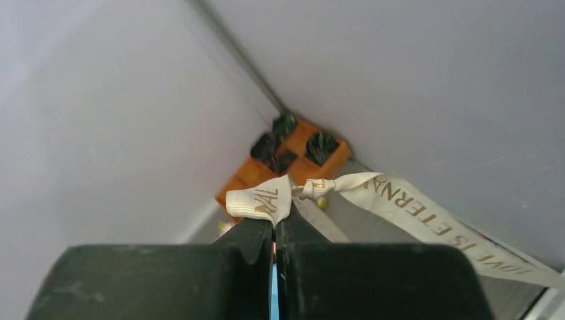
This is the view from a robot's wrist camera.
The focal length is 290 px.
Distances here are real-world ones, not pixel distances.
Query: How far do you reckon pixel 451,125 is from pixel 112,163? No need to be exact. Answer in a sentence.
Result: I get 73 cm.
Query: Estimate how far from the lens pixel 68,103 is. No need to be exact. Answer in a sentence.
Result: It's about 62 cm away.
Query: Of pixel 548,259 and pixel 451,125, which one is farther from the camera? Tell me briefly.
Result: Pixel 548,259, by depth.
